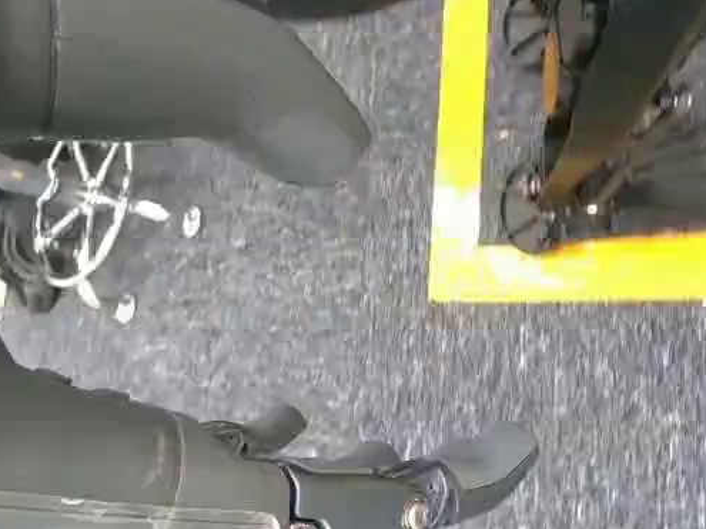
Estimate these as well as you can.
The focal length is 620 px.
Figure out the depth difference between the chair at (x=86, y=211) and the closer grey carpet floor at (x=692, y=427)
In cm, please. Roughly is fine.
It's 61 centimetres deeper.

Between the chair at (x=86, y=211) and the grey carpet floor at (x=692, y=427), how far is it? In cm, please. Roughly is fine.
Estimated: 104 centimetres.

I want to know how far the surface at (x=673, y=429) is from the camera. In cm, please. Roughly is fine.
Somewhere near 56 centimetres.

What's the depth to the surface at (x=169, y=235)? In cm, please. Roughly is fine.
It's roughly 103 centimetres from the lens.

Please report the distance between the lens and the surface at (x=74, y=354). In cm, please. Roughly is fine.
The depth is 112 centimetres.

